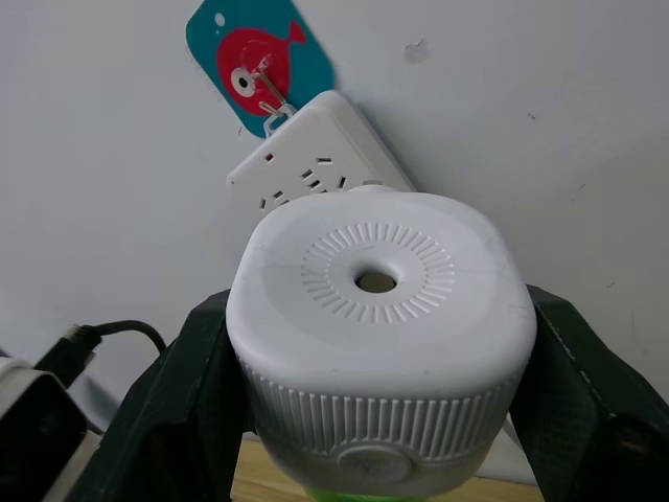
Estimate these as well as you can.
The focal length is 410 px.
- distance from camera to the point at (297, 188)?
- Somewhere near 220 mm.
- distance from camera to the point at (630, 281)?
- Somewhere near 201 mm.
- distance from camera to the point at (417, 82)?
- Somewhere near 190 mm.
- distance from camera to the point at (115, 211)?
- Somewhere near 386 mm.
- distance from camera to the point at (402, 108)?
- Somewhere near 200 mm.
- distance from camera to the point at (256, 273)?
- Somewhere near 78 mm.
